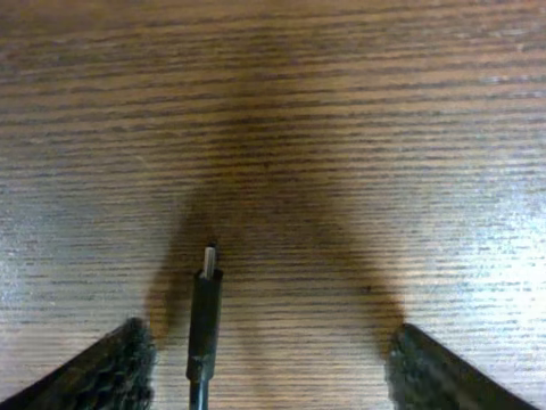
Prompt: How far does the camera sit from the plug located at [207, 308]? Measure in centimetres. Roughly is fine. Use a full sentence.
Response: The camera is separated from the plug located at [207, 308] by 9 cm.

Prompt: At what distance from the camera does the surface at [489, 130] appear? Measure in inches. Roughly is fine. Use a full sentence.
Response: Looking through the camera, the surface at [489, 130] is about 3 in away.

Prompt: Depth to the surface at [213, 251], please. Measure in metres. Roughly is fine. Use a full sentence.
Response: The estimated depth of the surface at [213, 251] from the camera is 0.09 m.

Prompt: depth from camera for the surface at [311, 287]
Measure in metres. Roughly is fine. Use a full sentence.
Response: The camera is separated from the surface at [311, 287] by 0.09 m.

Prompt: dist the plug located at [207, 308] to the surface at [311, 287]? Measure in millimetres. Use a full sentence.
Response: The segment joining the plug located at [207, 308] and the surface at [311, 287] has a length of 26 mm.

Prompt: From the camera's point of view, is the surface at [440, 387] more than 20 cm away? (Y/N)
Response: N

